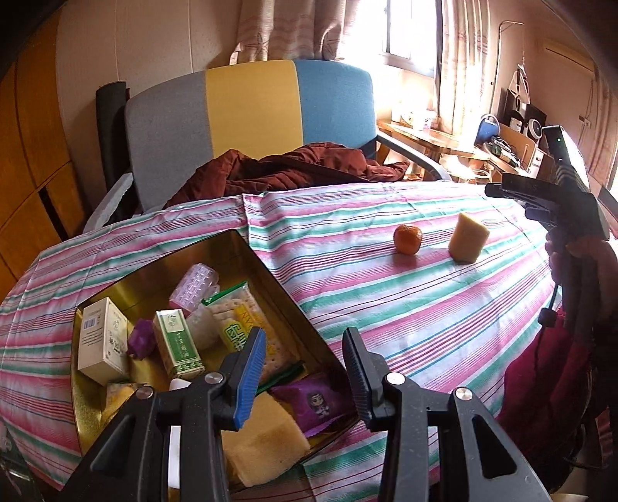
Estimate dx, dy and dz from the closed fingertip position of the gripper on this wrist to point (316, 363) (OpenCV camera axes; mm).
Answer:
(13, 62, 100)

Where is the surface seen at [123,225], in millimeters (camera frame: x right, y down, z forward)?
(-421, -104, 429)

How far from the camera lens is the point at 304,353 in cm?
24.1

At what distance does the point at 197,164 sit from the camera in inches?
32.86

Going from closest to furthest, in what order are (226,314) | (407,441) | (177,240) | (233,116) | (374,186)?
(407,441) < (226,314) < (177,240) < (374,186) < (233,116)

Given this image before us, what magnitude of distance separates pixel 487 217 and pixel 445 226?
0.624ft

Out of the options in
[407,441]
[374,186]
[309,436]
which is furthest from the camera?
[374,186]

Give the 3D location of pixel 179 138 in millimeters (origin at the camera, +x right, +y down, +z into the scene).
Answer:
(-496, -528, 750)

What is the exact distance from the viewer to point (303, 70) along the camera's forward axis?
0.735m

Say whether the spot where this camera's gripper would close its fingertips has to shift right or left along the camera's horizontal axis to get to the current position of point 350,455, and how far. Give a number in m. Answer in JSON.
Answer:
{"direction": "right", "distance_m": 0.043}

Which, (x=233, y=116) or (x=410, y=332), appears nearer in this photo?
(x=410, y=332)

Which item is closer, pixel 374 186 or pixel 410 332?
pixel 410 332

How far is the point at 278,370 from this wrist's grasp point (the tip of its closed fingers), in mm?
104

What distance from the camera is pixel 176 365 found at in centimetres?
18.2

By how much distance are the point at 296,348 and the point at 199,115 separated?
93.4 cm

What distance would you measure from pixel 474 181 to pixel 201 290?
1.484m

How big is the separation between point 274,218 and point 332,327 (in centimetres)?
24.0

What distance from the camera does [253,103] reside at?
759 mm

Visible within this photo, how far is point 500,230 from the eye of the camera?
43.2 centimetres

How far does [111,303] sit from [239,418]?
0.284 m

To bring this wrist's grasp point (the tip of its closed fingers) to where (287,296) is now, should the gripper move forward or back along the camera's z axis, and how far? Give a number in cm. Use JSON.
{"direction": "forward", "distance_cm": 9.9}

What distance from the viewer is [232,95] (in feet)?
2.362

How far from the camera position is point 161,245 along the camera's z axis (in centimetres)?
36.8

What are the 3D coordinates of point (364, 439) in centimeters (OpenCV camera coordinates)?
(5.6, 15.6, 17.3)

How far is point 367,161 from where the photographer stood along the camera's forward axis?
724 mm

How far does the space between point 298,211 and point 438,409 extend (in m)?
0.407

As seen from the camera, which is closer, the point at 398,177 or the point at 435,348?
the point at 435,348
